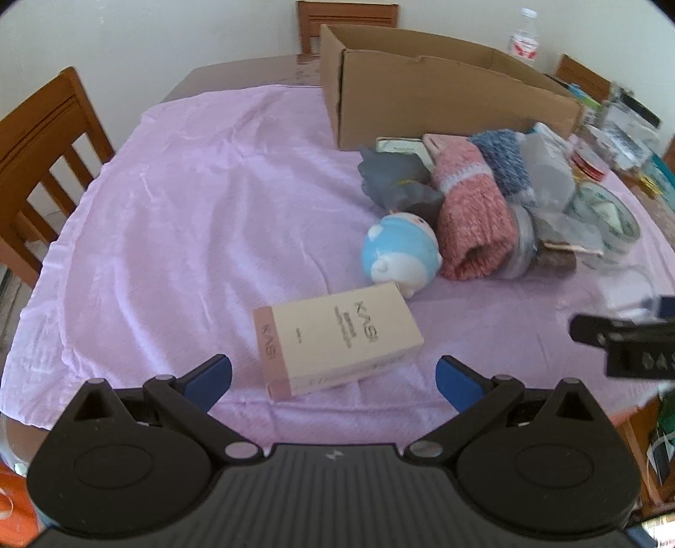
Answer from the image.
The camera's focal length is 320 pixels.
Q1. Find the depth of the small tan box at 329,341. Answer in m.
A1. The depth of the small tan box at 329,341 is 0.14 metres.

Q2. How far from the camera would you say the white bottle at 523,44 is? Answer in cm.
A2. The range from the camera to the white bottle at 523,44 is 41 centimetres.

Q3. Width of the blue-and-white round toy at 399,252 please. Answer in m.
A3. The span of the blue-and-white round toy at 399,252 from edge to edge is 0.04 metres.

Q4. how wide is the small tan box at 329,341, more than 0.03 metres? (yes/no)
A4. yes

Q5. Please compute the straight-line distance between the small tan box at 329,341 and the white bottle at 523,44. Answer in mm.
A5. Going straight from the small tan box at 329,341 to the white bottle at 523,44 covers 693 millimetres.

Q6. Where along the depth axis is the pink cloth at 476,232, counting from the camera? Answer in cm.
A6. Along the camera's viewing axis, the pink cloth at 476,232 is 16 centimetres out.

